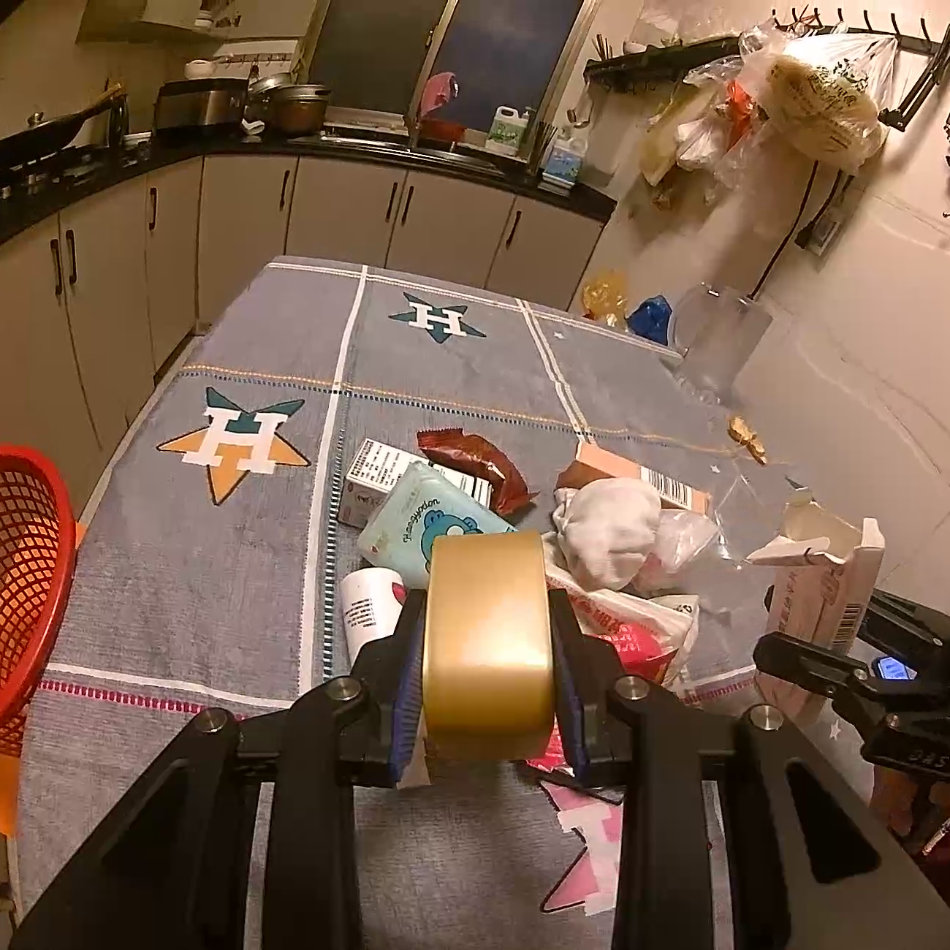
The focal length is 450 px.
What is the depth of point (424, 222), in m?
1.306
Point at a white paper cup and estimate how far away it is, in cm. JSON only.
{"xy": [372, 595], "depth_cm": 18.6}
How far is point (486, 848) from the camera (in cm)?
14.5
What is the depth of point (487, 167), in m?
1.325
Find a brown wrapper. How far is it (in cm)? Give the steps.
Location: (473, 457)
Edges: (434, 430), (526, 503)
Size in the image = √((526 − 434)² + (503 − 430)²) = 117 px
True size ≈ 7.4 cm
Distance = focal length × true size ÷ size in the image = 450 × 7.4 ÷ 117 = 28.5 cm
